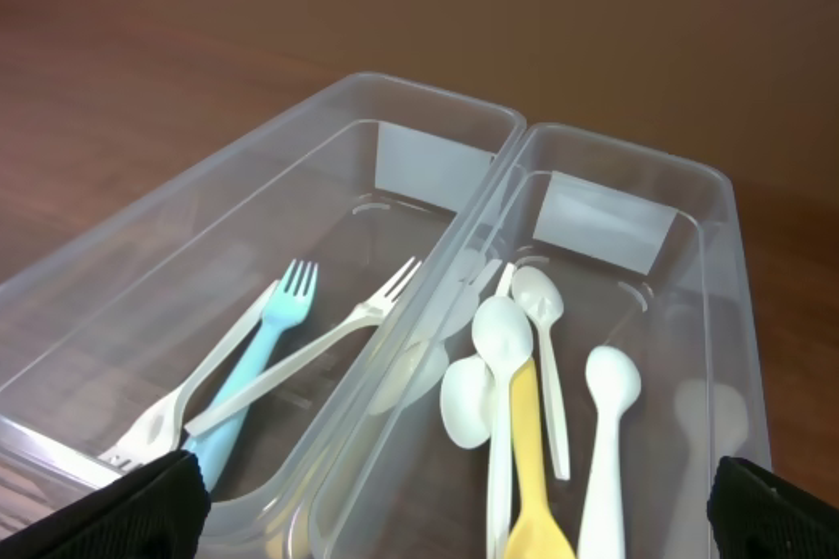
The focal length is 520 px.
To get my fingers lined up with the white spoon @ (614, 377), which way and how far do I move sideways? Reply in plain English.
=> Centering the tool tip on the white spoon @ (614, 377) calls for a sideways translation of 0.09 m right.
In this wrist-cam shot, is the yellow spoon @ (538, 553) on the left or the right side of the fingers? Reply in plain English.
=> Compared with the jaws, the yellow spoon @ (538, 553) is off to the right.
Work out whether, in its camera frame, the gripper shifts up or down to point straight at the yellow spoon @ (538, 553). Reply in plain English.
=> In this camera frame, the fingers aim at the yellow spoon @ (538, 553) once they move down.
How far are you from the light blue fork @ (289, 305)? Measure from the fingertips. Reply in plain English.
=> The distance separating the light blue fork @ (289, 305) from the fingertips is 0.24 m.
whats the distance gripper tips -> the white fork @ (371, 311)
Reply in plain English.
=> The distance separating the white fork @ (371, 311) from the fingertips is 0.23 m.
would 0.3 m of forward travel leave the gripper short of the white spoon @ (614, 377)
Reply YES or NO.
=> NO
What's the remaining forward stroke to the yellow spoon @ (538, 553)? Reply in plain English.
=> The forward distance from the fingertips along the gripper's axis to the yellow spoon @ (538, 553) is 0.08 m.
